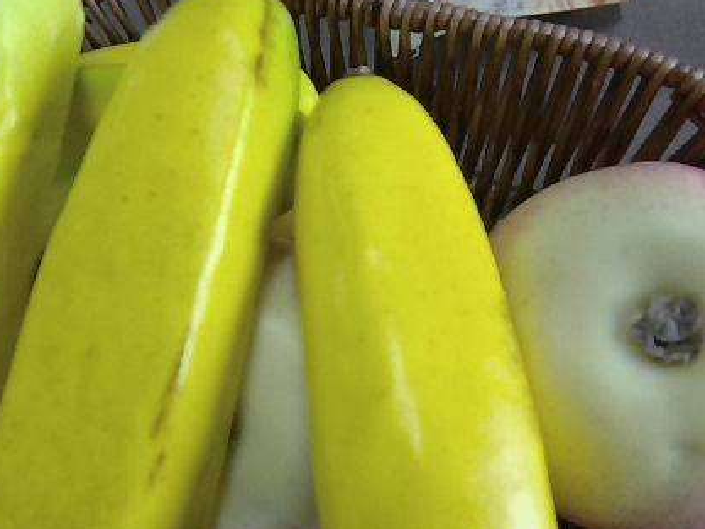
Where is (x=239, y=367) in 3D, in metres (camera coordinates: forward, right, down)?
(0.154, -0.022, 0.020)

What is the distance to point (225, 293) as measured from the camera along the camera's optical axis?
0.471ft

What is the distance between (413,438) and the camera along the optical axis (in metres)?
0.122

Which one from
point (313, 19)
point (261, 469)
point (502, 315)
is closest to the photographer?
point (502, 315)

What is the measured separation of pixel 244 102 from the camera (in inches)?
5.90

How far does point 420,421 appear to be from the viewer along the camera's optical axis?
12.3 cm

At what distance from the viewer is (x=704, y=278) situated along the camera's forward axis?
0.143 meters

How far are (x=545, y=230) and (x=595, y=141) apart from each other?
61 millimetres

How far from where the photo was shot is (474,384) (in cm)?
12.7

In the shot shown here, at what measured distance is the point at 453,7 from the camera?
20.0 centimetres

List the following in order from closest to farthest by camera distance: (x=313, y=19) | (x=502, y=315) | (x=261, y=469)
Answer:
(x=502, y=315)
(x=261, y=469)
(x=313, y=19)

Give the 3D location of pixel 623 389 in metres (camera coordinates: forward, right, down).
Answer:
(0.143, 0.049, 0.023)

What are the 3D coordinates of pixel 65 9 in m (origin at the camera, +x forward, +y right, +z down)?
(0.177, -0.065, -0.058)

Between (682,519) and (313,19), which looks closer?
(682,519)

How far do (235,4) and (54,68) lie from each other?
45 mm

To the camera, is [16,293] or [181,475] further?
[16,293]

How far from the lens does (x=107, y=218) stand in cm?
14.5

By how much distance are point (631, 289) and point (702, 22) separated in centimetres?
12.3

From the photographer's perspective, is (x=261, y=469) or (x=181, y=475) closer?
(x=181, y=475)

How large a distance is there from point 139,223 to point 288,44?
5.1 cm

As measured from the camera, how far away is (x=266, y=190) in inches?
6.04

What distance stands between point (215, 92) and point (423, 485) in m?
0.082
